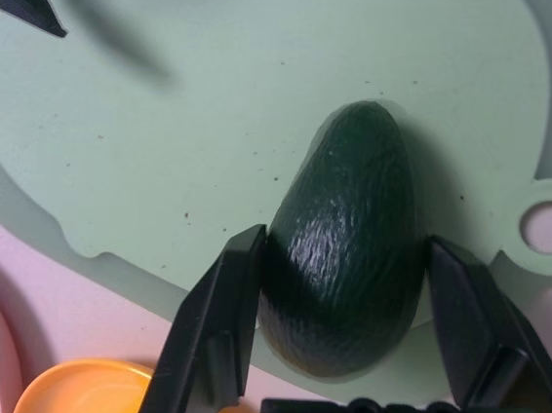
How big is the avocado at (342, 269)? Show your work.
Physical span ≈ 8.5 cm
Opposite edges: (323, 376), (373, 102)
Span in pixels = √((373 − 323)² + (376 − 102)²) = 279 px
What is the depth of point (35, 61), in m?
0.215
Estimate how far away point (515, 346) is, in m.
0.079
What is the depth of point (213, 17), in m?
0.172
